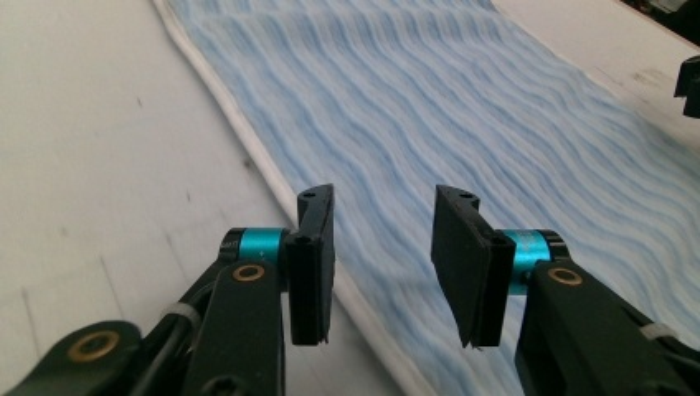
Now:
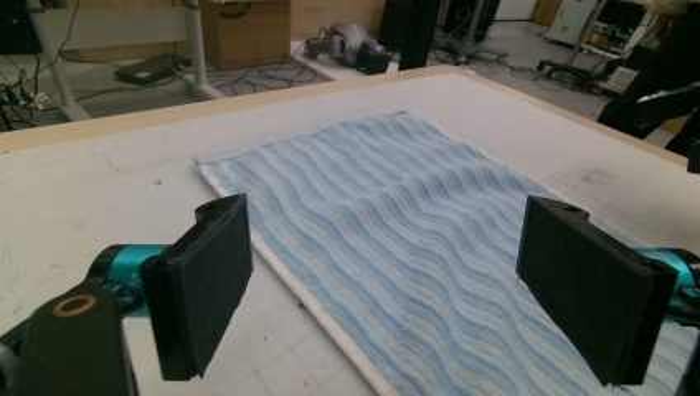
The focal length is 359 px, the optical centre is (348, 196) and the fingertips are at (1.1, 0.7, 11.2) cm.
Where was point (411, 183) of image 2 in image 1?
[398, 14]
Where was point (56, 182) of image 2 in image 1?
out of view
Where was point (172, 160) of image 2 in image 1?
out of view
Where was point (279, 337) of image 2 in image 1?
[211, 197]
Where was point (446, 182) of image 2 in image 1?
[442, 24]
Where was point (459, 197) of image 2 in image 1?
[454, 44]
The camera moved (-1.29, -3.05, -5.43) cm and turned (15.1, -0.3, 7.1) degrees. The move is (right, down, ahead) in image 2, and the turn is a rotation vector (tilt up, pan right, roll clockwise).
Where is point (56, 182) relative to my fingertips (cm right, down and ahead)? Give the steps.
In image 1: out of view, so can't triangulate
Estimated depth: about 25.4 cm
Right of the camera: about -20.9 cm
Down from the camera: about -1.0 cm
From the fingertips = (right, down, depth) - fingertips = (-20.9, -1.0, 25.4) - (1.1, 0.7, 11.2) = (-22.0, -1.7, 14.2) cm
Between the fingers? no
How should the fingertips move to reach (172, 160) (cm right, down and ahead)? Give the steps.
In image 1: out of view, so can't triangulate
Estimated depth: about 29.5 cm
Right of the camera = (x - centre x) * depth / focal length = (172 - 348) * 29.5 / 359 = -14.5 cm
Down from the camera = (y - centre y) * depth / focal length = (160 - 196) * 29.5 / 359 = -3.0 cm
From the fingertips = (right, down, depth) - fingertips = (-14.5, -3.0, 29.5) - (1.1, 0.7, 11.2) = (-15.6, -3.7, 18.3) cm
Between the fingers? no
